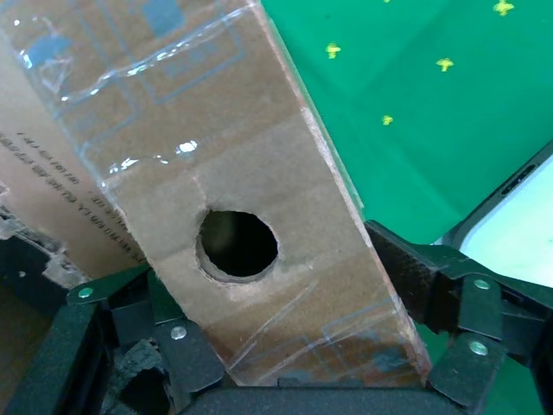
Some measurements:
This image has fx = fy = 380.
Looking at the surface at (412,199) and the surface at (210,96), what sits nearer the lens is the surface at (210,96).
The cardboard box at (241,173) appears at a camera distance of 8.6 cm.
The surface at (84,274) has a depth from the camera of 13.2 cm.
Looking through the camera, the surface at (261,151) is about 8.5 cm away.
The surface at (540,130) appears at a camera distance of 34.0 cm.
